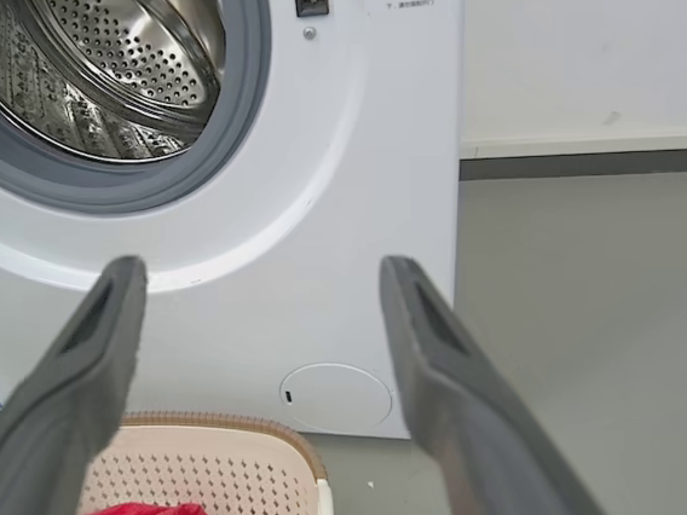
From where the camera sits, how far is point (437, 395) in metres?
0.088

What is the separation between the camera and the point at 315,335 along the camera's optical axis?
56.8 cm

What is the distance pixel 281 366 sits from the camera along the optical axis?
23.61 inches

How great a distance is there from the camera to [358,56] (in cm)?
41.6

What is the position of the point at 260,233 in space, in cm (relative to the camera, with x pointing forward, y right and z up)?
(51.8, -7.4, 2.1)

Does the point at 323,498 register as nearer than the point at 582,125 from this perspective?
Yes

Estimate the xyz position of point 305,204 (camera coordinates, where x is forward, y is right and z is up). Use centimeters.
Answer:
(48.5, -3.2, 4.3)

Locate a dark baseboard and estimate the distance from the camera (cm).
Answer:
(668, 156), 107.1 cm

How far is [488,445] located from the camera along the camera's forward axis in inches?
3.09

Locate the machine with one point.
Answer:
[161, 295]

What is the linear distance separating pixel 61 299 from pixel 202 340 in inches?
5.84

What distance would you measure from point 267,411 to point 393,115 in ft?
1.184

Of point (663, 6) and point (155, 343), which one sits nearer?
point (155, 343)

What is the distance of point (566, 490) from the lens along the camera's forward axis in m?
0.072

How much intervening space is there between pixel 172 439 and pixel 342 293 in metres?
0.211

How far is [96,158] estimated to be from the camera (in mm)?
560

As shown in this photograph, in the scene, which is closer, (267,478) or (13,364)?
(267,478)

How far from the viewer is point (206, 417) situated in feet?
1.743

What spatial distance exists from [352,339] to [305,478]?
0.131 m
